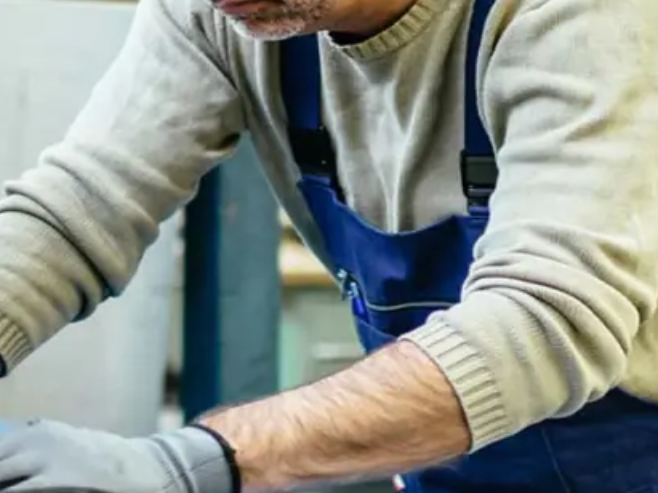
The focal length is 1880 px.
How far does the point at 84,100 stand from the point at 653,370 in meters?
0.82

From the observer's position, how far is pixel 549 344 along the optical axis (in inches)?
44.0

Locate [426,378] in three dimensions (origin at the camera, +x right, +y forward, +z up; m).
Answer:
(0.06, 1.11, -0.08)

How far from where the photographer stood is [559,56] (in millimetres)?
1210

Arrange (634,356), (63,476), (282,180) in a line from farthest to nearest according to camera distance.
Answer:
1. (282,180)
2. (634,356)
3. (63,476)

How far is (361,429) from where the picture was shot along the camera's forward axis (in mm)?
1106

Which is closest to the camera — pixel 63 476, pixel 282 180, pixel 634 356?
pixel 63 476

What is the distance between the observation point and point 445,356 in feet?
3.64

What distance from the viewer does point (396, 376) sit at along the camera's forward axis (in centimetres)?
111

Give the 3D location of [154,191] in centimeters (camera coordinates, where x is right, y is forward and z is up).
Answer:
(-14, 146, 4)

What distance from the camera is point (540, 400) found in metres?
1.12

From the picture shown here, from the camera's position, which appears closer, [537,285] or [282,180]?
[537,285]

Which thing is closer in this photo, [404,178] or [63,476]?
[63,476]

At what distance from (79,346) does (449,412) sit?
0.93 meters

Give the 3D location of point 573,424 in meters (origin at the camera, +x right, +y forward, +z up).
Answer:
(0.17, 1.32, -0.13)

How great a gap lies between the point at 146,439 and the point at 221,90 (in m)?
0.45

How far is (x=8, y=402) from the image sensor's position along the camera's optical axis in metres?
1.97

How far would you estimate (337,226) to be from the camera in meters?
1.47

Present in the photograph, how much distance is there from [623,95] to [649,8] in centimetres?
8

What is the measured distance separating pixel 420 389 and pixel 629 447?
0.91ft

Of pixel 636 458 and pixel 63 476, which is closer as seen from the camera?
pixel 63 476

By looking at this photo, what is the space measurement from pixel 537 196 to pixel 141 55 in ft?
1.49

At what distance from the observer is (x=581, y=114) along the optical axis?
46.4 inches
